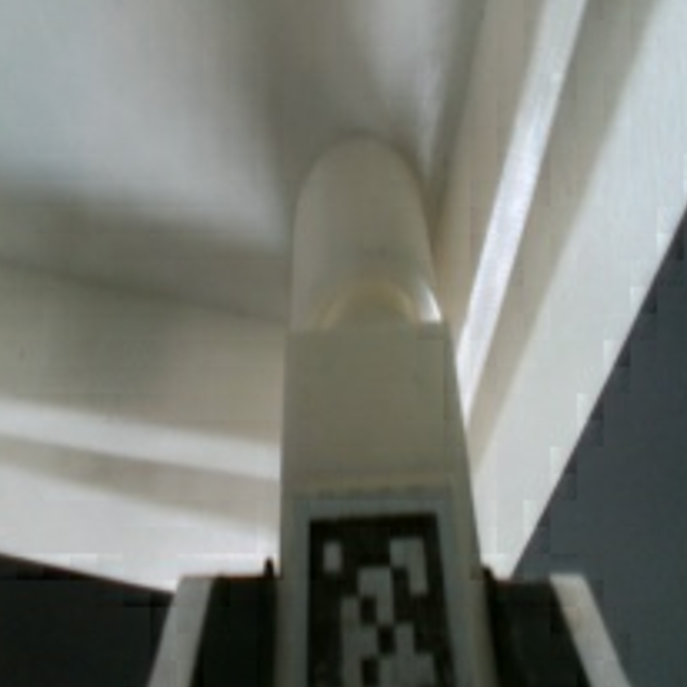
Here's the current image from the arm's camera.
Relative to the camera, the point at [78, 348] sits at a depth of 0.123 m.
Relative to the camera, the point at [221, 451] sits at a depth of 0.125 m.
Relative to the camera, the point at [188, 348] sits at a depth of 0.132 m.
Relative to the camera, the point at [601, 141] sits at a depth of 0.098 m.
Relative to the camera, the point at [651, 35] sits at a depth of 0.089 m.
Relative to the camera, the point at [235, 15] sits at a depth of 0.112 m.
